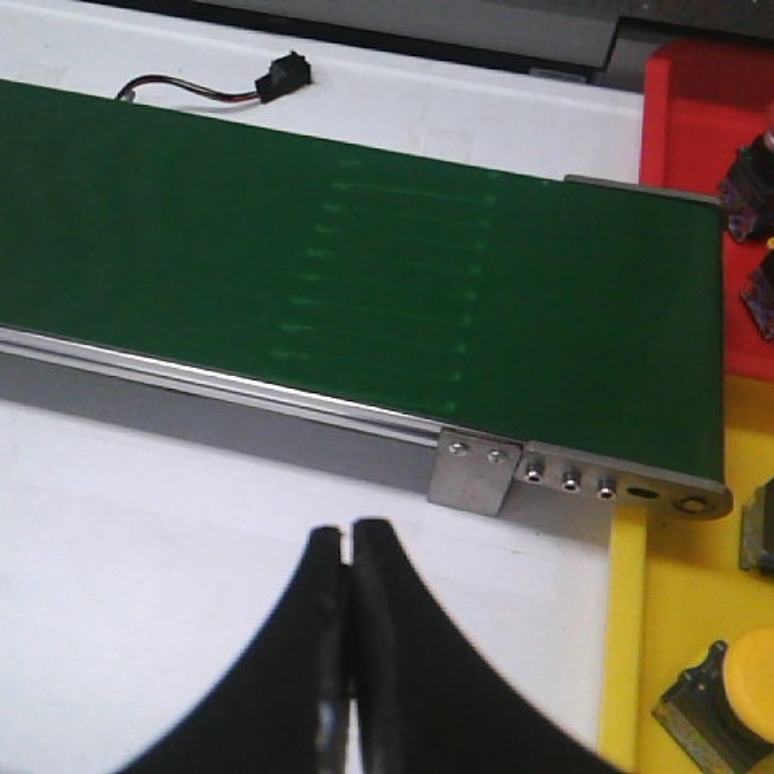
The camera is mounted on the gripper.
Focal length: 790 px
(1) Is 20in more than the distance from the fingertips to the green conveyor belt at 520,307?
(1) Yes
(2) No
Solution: 1
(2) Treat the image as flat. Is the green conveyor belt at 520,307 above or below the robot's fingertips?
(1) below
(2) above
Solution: 2
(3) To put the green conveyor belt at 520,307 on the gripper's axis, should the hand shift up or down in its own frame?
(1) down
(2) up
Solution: 1
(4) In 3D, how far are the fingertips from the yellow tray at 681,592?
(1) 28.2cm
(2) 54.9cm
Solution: 1
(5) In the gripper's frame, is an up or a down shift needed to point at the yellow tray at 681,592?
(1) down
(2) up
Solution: 1
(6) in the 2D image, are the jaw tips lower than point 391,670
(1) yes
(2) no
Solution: 2
